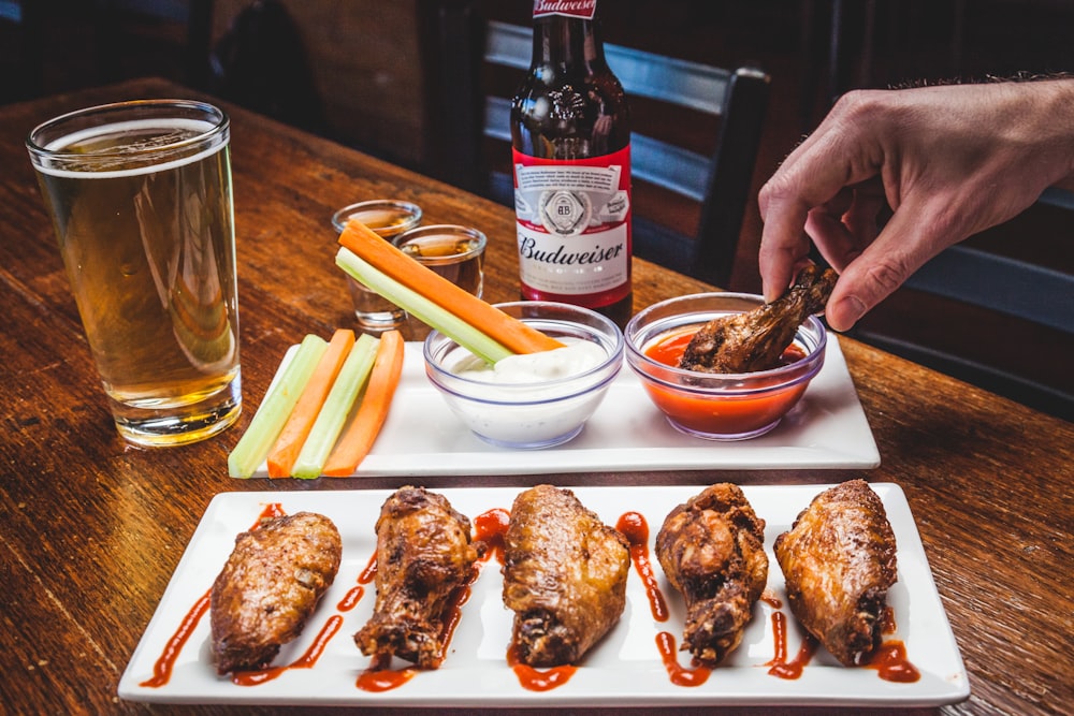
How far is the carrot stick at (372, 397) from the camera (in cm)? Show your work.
Opposite edges: (401, 335), (338, 477)
True size ≈ 7.9 cm
Apparent size = √((401 - 338)² + (477 - 335)²) = 155 px
Focal length ≈ 1100 px
Depth = focal length × true size / apparent size = 1100 × 7.9 / 155 = 56.1 cm
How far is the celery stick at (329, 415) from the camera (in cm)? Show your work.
Opposite edges: (372, 336), (302, 479)
True size ≈ 8.0 cm
Apparent size = √((372 - 302)² + (479 - 336)²) = 159 px
Depth = focal length × true size / apparent size = 1100 × 8.0 / 159 = 55.3 cm
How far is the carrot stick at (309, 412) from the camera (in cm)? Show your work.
Opposite edges: (345, 329), (273, 479)
True size ≈ 8.4 cm
Apparent size = √((345 - 273)² + (479 - 329)²) = 166 px
Depth = focal length × true size / apparent size = 1100 × 8.4 / 166 = 55.7 cm
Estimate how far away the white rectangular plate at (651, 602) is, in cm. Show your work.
Opposite edges: (160, 597), (941, 597)
True size ≈ 28.7 cm
Apparent size = 941 - 160 = 781 px
Depth = focal length × true size / apparent size = 1100 × 28.7 / 781 = 40.4 cm
